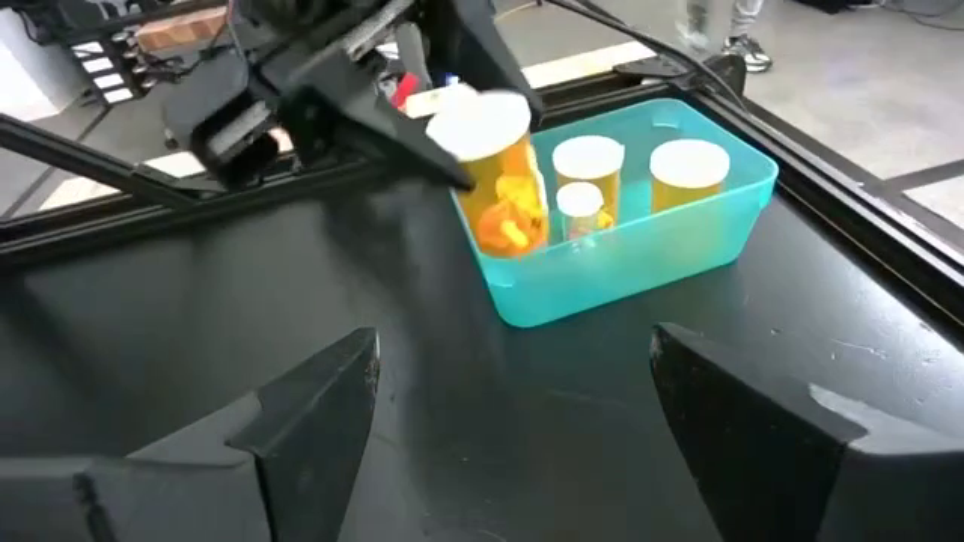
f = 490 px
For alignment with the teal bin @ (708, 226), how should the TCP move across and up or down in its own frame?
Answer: right 0.123 meters / down 0.023 meters
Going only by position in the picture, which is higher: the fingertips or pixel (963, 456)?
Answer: the fingertips
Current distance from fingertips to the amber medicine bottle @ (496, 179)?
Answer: 0.113 meters
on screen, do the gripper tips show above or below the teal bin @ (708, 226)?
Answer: below
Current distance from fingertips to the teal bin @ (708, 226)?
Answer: 0.220 meters
